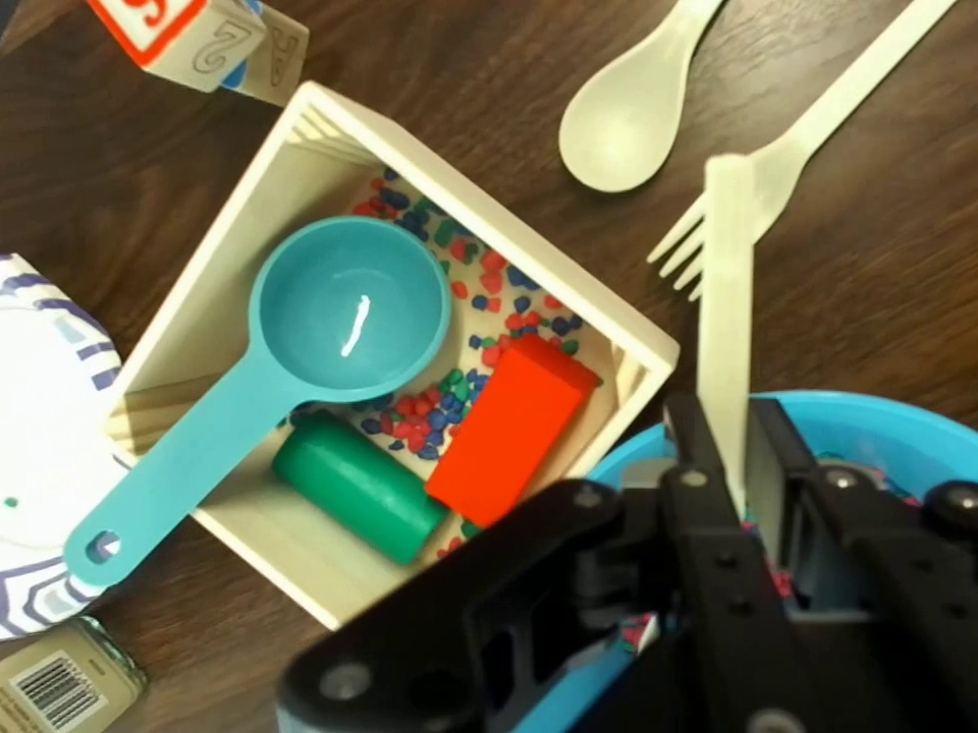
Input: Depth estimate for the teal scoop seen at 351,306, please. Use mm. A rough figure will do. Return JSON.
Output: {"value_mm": 251}
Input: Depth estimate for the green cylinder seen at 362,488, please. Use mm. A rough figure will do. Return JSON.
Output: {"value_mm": 259}
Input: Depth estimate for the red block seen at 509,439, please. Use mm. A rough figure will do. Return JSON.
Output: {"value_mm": 241}
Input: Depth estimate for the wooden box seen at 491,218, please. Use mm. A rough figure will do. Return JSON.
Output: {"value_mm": 221}
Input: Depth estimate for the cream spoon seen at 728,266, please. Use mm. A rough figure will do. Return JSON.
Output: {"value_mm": 164}
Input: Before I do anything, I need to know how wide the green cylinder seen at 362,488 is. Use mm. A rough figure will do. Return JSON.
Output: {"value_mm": 28}
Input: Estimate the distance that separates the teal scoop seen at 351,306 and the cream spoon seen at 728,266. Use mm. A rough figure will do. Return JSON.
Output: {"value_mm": 140}
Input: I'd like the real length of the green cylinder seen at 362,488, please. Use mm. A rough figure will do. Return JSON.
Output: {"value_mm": 60}
